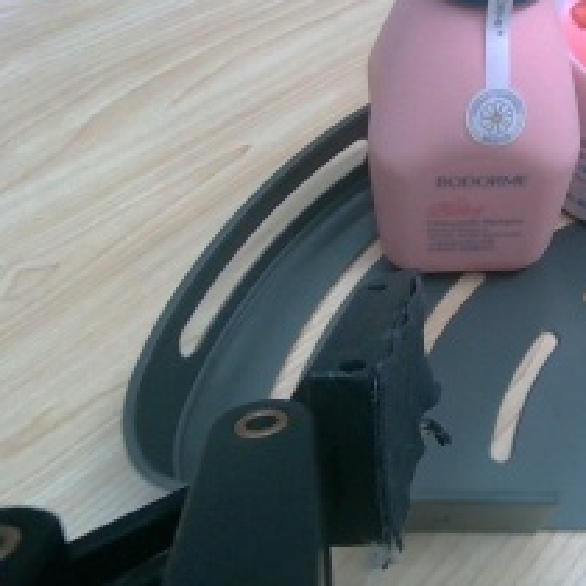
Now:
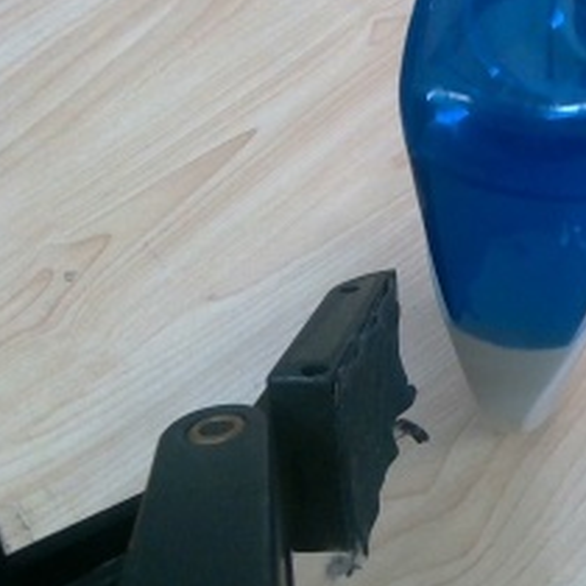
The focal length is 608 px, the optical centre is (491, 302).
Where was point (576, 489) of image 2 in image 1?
out of view
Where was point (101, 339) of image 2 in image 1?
out of view
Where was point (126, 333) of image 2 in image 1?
out of view
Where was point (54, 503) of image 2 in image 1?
out of view
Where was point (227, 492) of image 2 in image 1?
on the gripper
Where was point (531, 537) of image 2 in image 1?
out of view
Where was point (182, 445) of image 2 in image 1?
on the gripper
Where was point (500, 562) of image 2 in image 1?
out of view
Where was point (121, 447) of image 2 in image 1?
out of view
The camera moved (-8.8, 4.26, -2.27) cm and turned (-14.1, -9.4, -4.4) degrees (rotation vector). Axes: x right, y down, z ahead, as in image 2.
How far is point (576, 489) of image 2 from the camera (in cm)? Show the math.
Same point in image 1: out of view, so can't triangulate
Estimated depth ≈ 20.9 cm
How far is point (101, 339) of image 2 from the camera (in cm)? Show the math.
Same point in image 1: out of view, so can't triangulate
Estimated depth ≈ 23.0 cm
